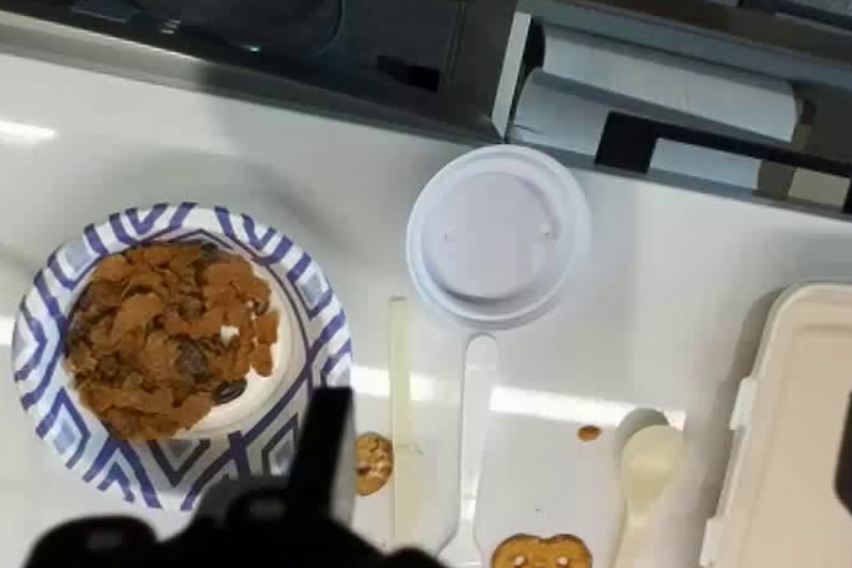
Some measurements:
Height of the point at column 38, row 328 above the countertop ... 0.035 metres
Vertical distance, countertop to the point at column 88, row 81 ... 0.000 metres
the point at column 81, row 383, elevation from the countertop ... 0.018 metres
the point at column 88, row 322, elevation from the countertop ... 0.021 metres
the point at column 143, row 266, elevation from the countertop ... 0.019 metres
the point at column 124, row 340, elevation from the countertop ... 0.017 metres
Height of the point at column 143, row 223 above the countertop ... 0.029 metres
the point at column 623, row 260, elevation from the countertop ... 0.000 metres
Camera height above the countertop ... 0.436 metres
